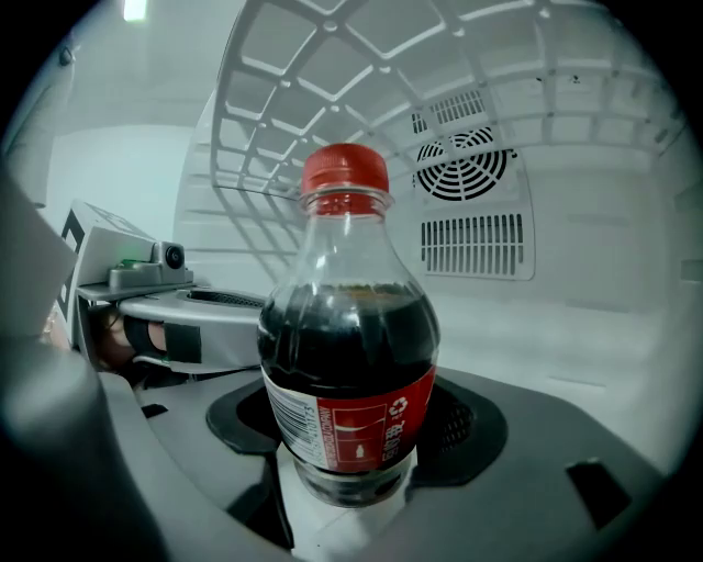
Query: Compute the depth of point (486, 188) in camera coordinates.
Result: about 10.5 cm
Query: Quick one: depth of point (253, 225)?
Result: about 17.0 cm
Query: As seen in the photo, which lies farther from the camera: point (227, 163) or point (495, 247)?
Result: point (227, 163)
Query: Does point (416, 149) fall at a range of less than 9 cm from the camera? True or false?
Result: false
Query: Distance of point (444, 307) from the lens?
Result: about 14.7 cm
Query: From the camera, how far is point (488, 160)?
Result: about 9.8 cm
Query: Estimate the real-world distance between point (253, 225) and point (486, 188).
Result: about 23.5 cm
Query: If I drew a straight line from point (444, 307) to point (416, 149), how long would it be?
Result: about 16.5 cm
